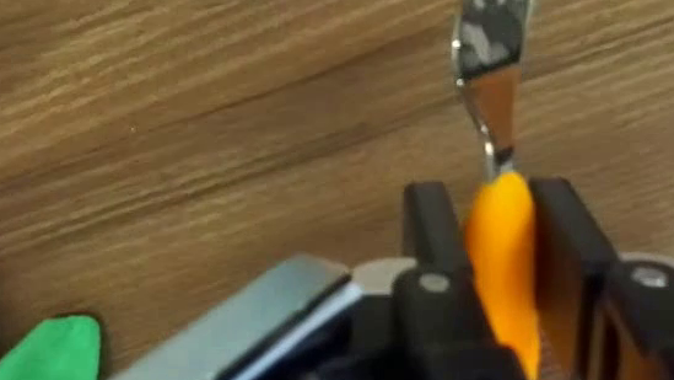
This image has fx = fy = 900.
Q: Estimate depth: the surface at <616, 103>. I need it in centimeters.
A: Approximately 26.4 centimeters.
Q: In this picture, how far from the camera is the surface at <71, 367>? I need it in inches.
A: About 10.7 inches.
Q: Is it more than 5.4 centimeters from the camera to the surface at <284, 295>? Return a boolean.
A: true
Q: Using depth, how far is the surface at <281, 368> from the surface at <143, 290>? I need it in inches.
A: About 7.0 inches, straight-line.
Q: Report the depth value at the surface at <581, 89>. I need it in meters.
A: 0.262 meters, roughly.
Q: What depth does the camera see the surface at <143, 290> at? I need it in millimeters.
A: Approximately 277 millimeters.
